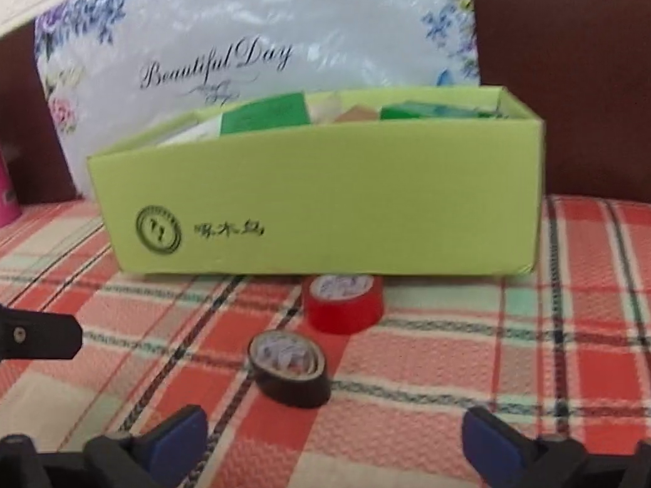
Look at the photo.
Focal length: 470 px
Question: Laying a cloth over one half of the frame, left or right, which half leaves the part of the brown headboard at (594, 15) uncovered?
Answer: left

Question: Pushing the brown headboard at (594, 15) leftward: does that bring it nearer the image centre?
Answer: yes

